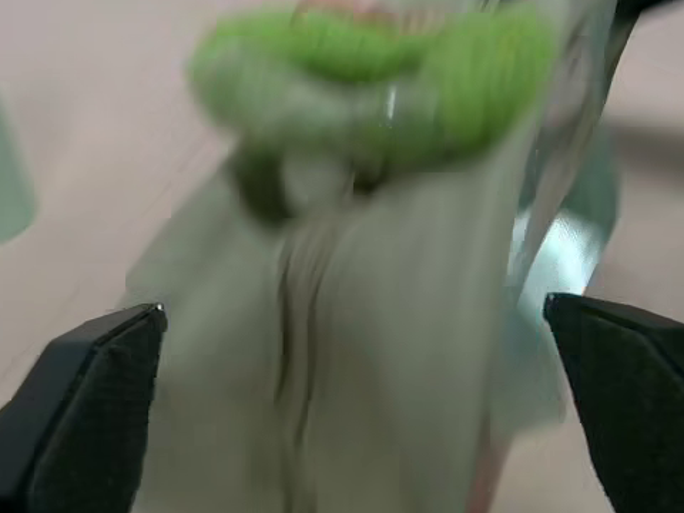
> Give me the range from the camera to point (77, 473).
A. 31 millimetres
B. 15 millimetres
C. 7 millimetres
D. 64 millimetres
D
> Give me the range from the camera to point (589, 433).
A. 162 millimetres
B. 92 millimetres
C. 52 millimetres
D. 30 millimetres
B
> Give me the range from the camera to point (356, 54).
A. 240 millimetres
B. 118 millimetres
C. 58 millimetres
B
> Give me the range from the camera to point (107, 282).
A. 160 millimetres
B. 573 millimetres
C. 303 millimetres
C
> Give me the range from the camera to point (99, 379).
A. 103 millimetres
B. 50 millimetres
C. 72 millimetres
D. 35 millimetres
C
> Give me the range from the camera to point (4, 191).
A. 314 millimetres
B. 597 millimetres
A
